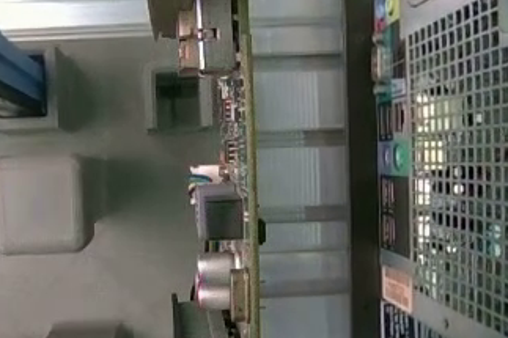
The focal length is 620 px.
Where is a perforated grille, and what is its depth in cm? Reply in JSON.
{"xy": [464, 73], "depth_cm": 21.9}
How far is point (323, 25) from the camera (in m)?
0.322
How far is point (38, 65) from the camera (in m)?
0.276
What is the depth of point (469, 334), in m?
0.224
